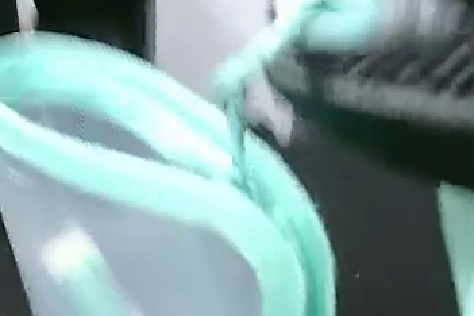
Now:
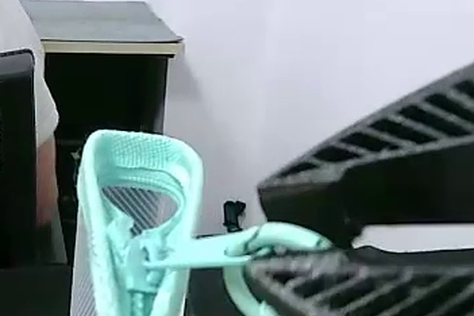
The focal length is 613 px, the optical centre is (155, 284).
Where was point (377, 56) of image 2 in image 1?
out of view
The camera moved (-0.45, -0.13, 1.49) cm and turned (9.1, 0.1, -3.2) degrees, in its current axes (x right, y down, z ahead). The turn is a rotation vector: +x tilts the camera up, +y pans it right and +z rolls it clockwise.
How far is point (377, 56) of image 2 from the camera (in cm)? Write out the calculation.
Same point in image 1: out of view, so can't triangulate
Estimated depth: about 121.2 cm
